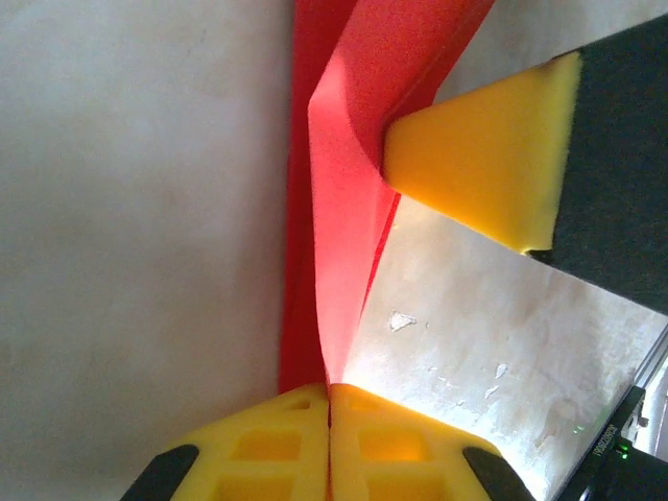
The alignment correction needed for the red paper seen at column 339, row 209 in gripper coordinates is 0.002 metres to the right and 0.042 metres up.
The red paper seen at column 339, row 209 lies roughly 0.044 metres from the fingertips.
